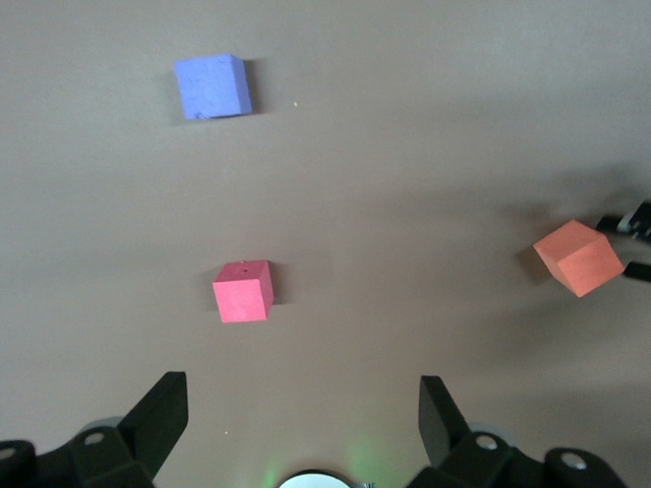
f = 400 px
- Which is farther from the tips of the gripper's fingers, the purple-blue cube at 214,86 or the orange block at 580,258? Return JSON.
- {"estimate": "orange block"}
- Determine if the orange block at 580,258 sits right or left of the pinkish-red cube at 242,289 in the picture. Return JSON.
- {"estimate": "right"}
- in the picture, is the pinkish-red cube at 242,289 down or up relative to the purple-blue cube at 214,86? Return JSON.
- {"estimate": "down"}
